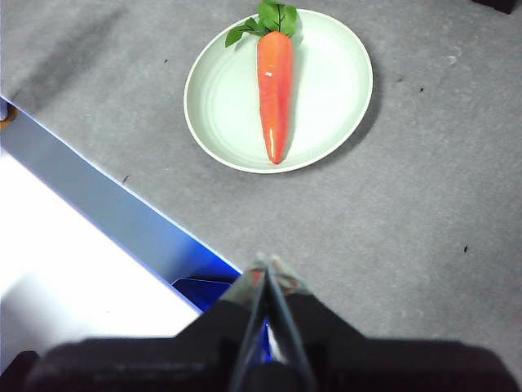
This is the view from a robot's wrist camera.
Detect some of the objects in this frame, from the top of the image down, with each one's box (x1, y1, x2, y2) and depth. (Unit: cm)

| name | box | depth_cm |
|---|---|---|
| light green plate | [184, 10, 373, 173] | 39.3 |
| orange carrot | [257, 31, 293, 164] | 38.2 |

